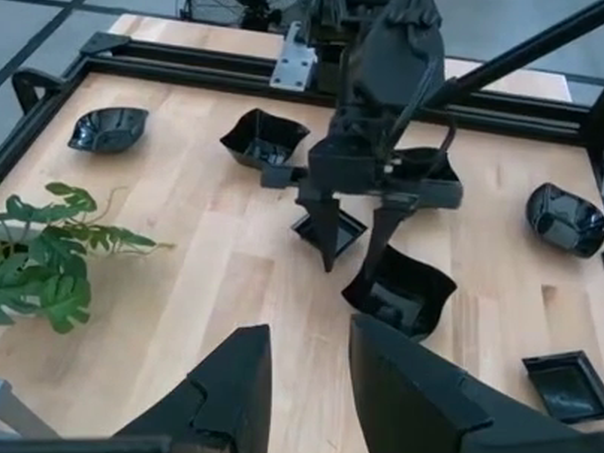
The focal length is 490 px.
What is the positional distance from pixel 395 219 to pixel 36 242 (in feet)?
1.012

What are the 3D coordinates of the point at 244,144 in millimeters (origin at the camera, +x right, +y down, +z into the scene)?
(-75, -105, 619)

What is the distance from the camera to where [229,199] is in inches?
22.66

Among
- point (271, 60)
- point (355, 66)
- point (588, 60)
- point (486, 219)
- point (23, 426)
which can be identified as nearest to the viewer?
point (23, 426)

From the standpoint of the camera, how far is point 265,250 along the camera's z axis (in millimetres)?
529

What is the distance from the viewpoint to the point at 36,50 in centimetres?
226.5

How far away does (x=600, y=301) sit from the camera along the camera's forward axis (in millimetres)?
528

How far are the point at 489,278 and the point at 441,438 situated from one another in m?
0.505

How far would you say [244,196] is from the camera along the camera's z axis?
58.0cm

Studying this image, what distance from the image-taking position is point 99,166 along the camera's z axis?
592 millimetres

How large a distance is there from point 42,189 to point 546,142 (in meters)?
0.666

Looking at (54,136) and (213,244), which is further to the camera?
(54,136)

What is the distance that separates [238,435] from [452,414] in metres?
0.028

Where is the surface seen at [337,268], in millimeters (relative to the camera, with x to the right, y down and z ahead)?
(36, 45, 523)

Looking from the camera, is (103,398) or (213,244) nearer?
(103,398)

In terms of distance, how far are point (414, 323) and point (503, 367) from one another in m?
0.089

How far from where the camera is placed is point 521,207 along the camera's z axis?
2.009 ft

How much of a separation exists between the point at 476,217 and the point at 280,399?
1.066ft

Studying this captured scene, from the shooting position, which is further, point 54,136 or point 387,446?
point 54,136

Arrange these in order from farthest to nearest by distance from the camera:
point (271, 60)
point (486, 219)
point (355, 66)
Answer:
point (271, 60) > point (486, 219) > point (355, 66)

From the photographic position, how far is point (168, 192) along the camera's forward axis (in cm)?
57.4

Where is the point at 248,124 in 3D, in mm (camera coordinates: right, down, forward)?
(-70, -130, 625)

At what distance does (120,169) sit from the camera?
23.28 inches
